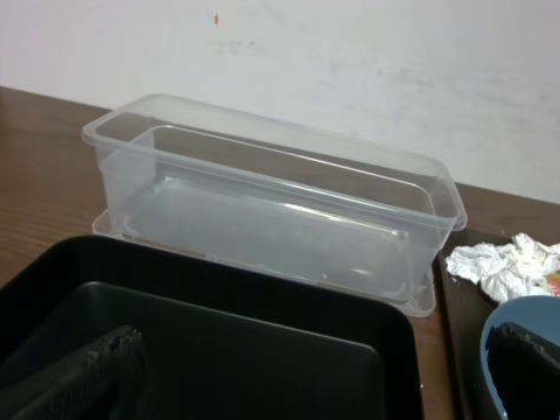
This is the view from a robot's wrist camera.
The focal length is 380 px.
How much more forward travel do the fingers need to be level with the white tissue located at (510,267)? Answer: Roughly 265 mm ahead of the tips.
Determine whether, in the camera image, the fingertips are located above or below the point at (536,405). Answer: In the camera image, the fingertips are above the point at (536,405).
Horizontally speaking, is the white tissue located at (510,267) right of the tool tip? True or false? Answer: True.
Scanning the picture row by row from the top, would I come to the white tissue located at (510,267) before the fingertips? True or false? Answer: True.
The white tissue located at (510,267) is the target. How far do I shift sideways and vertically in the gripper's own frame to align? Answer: The gripper should go 209 mm right and 160 mm down.
